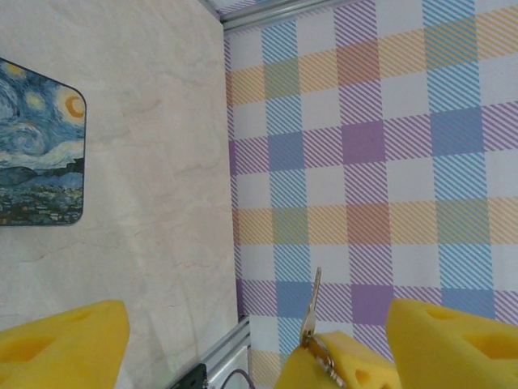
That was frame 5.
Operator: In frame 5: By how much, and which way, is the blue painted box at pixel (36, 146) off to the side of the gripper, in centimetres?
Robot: 18.0 cm left
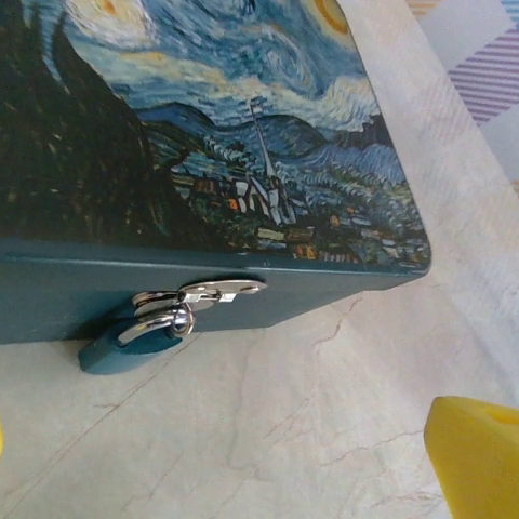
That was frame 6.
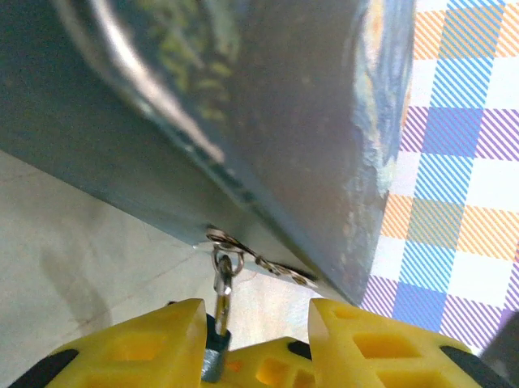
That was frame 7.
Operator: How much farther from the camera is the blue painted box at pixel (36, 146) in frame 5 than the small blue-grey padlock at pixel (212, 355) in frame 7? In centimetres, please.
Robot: 15.7 cm
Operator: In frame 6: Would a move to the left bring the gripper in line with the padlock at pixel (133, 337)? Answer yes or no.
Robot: yes
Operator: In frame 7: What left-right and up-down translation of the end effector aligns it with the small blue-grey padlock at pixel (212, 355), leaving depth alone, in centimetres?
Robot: 1.5 cm left, 2.1 cm down
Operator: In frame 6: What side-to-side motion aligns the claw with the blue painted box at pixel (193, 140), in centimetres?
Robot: 0.4 cm left
